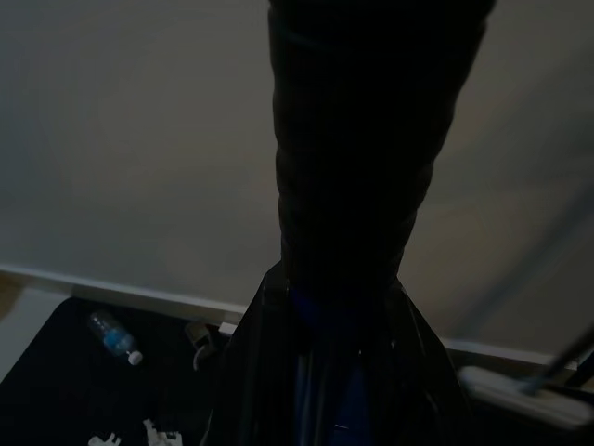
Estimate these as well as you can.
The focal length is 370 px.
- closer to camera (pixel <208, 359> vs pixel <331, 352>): pixel <331, 352>
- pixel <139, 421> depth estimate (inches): 32
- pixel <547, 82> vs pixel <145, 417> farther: pixel <145, 417>
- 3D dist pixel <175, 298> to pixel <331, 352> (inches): 35
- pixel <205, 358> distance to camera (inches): 34
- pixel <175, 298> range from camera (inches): 35
